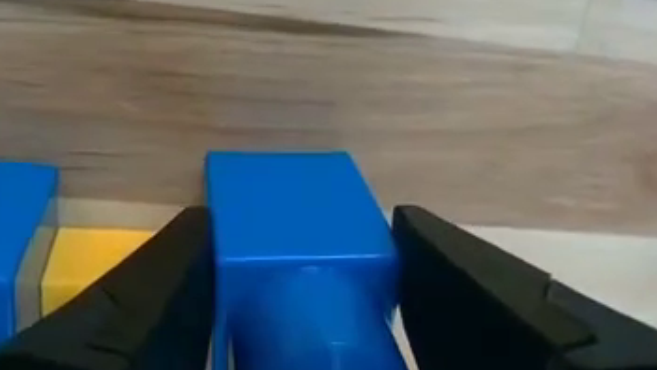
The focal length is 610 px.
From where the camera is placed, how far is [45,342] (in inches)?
2.32

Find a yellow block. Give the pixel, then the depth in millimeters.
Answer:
(83,264), 120 millimeters

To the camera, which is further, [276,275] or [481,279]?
[276,275]

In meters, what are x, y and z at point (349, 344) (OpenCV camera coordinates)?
(0.003, 0.023, 0.091)

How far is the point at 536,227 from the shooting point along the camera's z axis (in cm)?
16.3

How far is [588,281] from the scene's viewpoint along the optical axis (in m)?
0.178

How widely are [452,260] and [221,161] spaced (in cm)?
5.4

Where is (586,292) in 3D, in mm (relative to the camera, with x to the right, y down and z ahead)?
(70, 29, 180)

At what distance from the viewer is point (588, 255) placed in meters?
0.173

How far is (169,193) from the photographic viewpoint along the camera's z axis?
13.3cm

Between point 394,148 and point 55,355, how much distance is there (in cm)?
9.7

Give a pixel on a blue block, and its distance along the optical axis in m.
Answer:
[289,238], 0.103 m

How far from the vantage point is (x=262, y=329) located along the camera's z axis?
94 millimetres

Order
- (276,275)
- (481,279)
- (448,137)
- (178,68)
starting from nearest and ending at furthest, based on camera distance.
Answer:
1. (481,279)
2. (276,275)
3. (178,68)
4. (448,137)

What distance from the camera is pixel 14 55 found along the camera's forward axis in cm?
10.9

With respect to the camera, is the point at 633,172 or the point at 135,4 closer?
the point at 135,4

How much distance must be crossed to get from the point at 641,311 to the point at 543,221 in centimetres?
5.1

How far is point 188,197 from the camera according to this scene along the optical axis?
135mm

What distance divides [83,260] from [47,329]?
63mm
